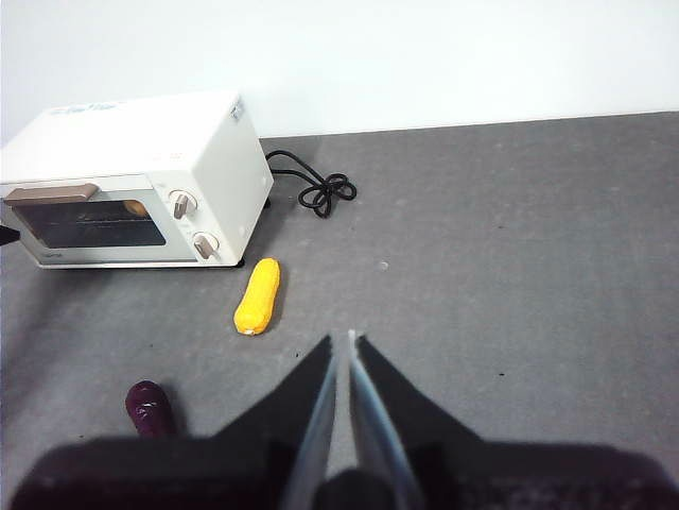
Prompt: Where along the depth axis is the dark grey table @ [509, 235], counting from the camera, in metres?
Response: 0.687 metres.

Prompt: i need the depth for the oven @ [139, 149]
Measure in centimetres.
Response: 63.5 centimetres.

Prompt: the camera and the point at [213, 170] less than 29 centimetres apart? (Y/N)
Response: N.

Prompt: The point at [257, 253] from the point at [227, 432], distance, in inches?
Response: 27.2 inches.

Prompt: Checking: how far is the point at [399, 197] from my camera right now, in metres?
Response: 0.794 metres.

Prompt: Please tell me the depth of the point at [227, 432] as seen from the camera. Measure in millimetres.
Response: 80 millimetres.

